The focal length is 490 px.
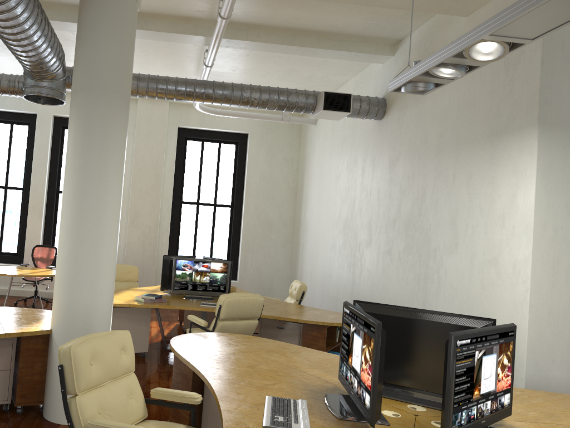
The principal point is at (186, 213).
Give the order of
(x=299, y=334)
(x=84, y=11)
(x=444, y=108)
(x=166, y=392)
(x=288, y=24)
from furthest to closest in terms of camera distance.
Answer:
(x=288, y=24) > (x=299, y=334) > (x=444, y=108) > (x=84, y=11) > (x=166, y=392)

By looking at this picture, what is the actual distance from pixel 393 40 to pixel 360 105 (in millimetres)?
919

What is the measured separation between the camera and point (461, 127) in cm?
514

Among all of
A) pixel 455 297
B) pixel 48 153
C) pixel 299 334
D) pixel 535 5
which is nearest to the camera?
pixel 535 5

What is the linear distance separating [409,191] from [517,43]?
3363mm

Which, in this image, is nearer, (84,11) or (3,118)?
(84,11)

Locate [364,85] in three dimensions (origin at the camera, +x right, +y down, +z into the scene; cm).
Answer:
(279, -201, 772)

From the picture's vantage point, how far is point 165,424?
9.52ft

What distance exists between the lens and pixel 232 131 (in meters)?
11.0

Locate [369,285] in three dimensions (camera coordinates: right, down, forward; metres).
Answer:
(2.59, 1.01, 6.97)

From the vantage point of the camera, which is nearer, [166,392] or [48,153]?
[166,392]

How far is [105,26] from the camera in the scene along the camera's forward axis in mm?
4162

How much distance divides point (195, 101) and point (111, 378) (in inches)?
187

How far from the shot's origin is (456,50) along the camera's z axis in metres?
3.03

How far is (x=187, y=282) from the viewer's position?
6.80 m

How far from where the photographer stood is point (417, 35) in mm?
6202

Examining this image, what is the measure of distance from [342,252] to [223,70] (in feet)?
11.9

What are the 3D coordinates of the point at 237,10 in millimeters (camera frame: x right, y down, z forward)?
(641, -2523, 6139)

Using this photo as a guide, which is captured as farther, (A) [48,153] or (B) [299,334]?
(A) [48,153]

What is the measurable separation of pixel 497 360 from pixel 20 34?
175 inches

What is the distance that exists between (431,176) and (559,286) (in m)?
1.89

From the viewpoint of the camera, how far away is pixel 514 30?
2698mm

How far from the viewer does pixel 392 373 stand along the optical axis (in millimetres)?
3078
